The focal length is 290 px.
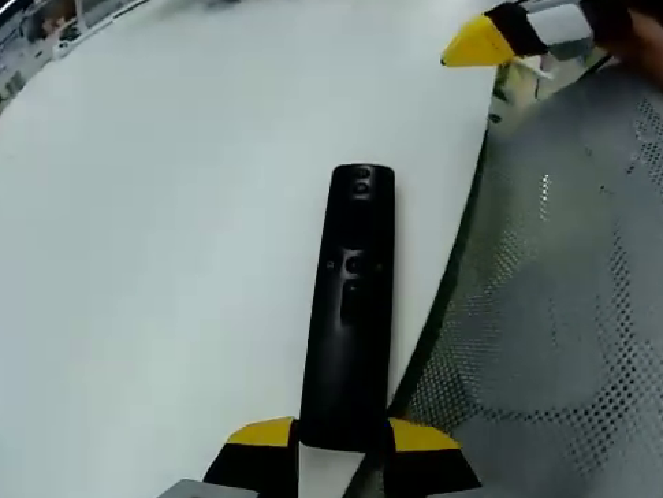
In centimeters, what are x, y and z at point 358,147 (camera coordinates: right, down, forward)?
(1.9, -7.2, 19.4)

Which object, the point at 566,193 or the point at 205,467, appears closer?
the point at 205,467

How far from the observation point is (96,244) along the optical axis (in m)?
0.157

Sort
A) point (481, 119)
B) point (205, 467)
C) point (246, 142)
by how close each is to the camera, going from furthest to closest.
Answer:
point (481, 119)
point (246, 142)
point (205, 467)

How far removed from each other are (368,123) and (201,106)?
0.474 feet

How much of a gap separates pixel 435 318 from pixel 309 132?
0.152 metres

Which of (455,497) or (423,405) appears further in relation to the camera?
(423,405)

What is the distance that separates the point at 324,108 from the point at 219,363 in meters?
0.194

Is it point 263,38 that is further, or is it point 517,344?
point 263,38

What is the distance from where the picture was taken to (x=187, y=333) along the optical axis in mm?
138

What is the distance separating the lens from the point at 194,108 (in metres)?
0.212

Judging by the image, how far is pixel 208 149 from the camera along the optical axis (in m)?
0.191

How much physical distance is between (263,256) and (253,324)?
0.125ft

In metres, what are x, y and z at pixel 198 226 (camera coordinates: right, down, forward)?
(-0.081, -0.015, 0.164)

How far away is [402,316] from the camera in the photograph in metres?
0.145

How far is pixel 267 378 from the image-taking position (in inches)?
5.14

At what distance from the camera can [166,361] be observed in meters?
0.130

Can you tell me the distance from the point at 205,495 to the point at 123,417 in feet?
0.389

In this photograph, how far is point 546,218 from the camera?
5.44 inches

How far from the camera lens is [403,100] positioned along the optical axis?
0.223 meters

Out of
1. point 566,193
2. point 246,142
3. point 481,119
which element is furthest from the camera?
point 481,119

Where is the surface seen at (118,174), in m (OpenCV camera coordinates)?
(-0.173, -0.065, 0.183)

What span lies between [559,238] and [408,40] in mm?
305
